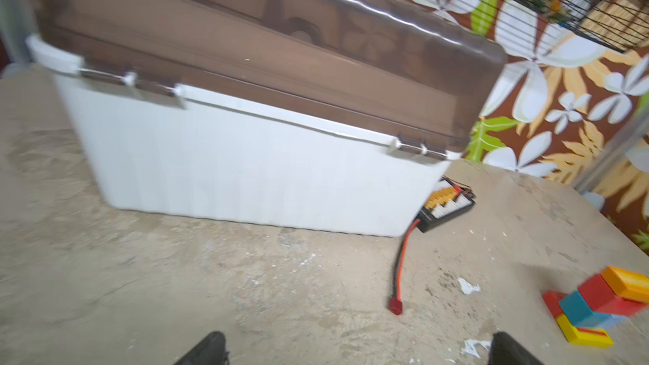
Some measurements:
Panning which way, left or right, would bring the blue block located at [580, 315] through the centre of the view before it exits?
right
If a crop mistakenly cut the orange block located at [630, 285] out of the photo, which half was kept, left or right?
left
